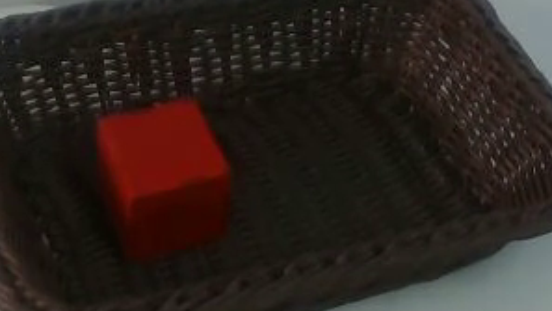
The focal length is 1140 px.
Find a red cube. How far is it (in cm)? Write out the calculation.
Location: (166, 174)
Edge pixels: (149, 109), (183, 248)
Size in the image = √((183 - 149)² + (248 - 109)²) = 143 px
Actual size ≈ 6.8 cm
Distance from the camera = focal length · actual size / size in the image = 1140 · 6.8 / 143 = 54.2 cm
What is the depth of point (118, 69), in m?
0.588
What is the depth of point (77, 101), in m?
0.590
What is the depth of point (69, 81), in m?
0.582
